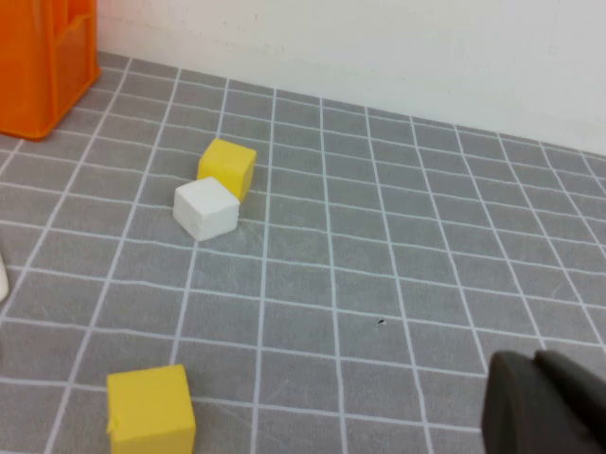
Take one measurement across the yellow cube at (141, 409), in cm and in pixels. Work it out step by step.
True size ≈ 3.7 cm
Edge pixels: (108, 409), (192, 409)
Size in the image = 192 - 108 = 84 px
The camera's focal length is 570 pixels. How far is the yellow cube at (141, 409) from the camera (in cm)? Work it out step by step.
Distance = focal length * true size / size in the image = 570 * 3.7 / 84 = 25.1 cm
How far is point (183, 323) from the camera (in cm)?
35.0
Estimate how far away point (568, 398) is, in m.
0.10
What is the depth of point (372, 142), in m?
0.57
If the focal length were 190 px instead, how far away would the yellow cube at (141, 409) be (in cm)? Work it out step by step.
Distance = focal length * true size / size in the image = 190 * 3.7 / 84 = 8.4 cm
